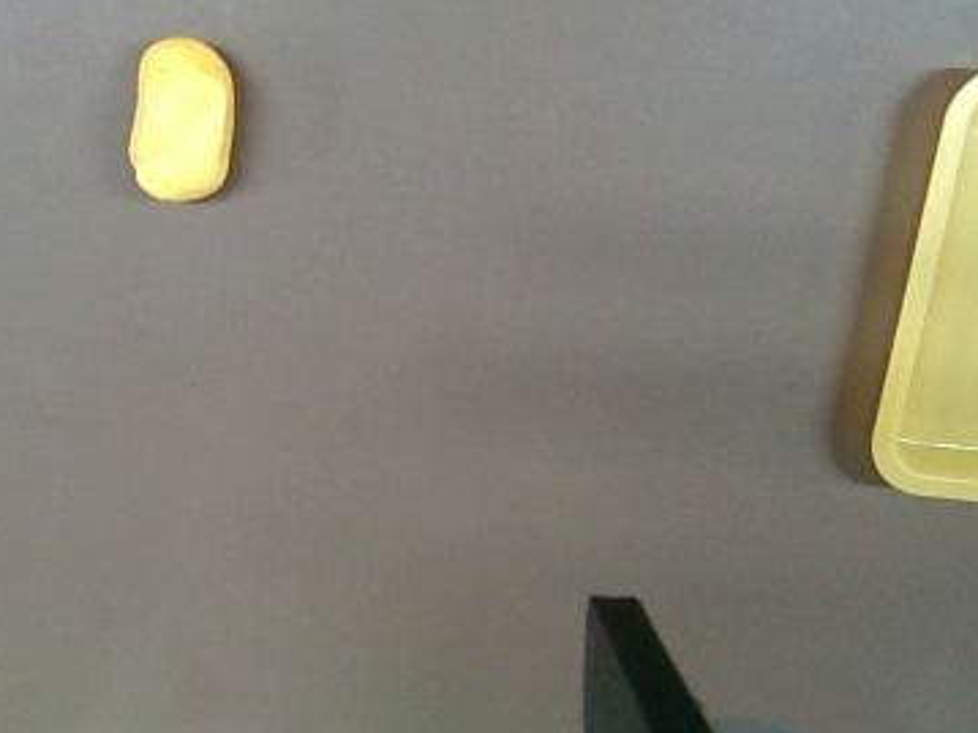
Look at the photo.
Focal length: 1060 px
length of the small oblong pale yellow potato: 9.3 centimeters
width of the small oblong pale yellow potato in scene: 5.6 centimeters
